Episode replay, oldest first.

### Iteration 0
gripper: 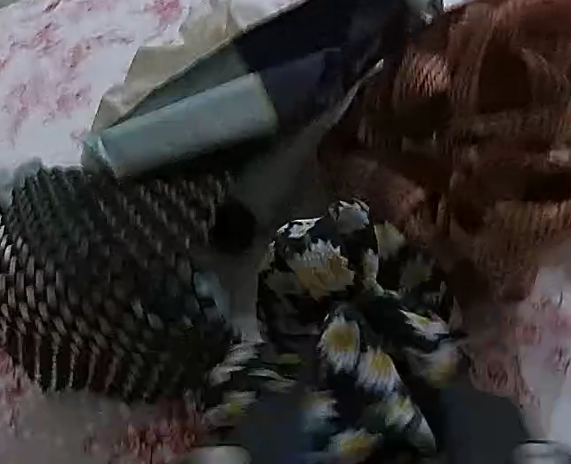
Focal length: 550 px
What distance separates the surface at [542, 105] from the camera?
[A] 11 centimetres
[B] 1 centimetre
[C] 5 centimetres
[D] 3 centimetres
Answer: A
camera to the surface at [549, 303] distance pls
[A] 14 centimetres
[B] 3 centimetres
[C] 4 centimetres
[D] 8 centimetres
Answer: A
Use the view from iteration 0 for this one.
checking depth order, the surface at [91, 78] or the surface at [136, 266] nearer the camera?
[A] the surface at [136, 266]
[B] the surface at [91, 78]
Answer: A

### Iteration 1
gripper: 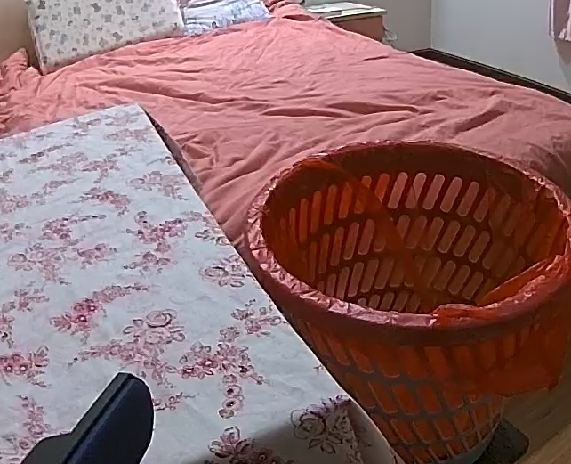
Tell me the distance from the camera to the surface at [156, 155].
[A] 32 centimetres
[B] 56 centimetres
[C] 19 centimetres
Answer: B
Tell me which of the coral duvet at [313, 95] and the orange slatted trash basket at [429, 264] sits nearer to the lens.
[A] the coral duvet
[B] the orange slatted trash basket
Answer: B
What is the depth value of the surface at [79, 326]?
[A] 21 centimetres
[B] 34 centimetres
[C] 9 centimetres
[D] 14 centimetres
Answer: B
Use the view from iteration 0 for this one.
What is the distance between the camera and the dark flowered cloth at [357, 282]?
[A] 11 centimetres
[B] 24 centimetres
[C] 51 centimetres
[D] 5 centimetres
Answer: A
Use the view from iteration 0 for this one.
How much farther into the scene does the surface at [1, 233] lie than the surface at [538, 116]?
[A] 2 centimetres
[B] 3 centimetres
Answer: B
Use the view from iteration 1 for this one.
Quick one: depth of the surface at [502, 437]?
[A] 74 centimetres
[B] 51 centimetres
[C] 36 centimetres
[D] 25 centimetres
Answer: B
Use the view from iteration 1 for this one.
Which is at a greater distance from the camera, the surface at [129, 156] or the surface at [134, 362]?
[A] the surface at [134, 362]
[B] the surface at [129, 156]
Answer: B
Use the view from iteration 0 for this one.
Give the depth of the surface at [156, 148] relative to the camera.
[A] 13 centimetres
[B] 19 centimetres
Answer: A
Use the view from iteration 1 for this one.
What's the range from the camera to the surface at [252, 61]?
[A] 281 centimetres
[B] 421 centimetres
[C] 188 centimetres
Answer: C
